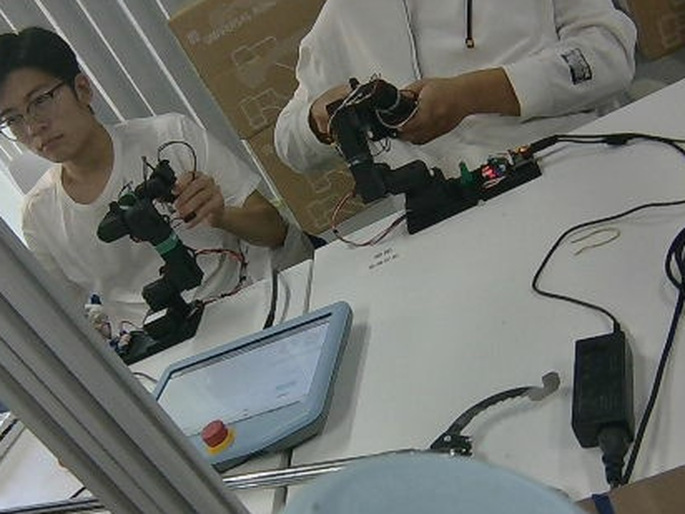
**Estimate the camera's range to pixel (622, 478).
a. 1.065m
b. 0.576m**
b

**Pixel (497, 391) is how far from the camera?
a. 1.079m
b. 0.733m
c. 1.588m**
b

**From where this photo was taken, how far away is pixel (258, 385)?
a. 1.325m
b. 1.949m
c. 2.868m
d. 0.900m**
d

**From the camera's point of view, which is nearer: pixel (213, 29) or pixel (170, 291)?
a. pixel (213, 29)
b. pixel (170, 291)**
b

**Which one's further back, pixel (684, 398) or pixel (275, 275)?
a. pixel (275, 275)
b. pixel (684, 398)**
a

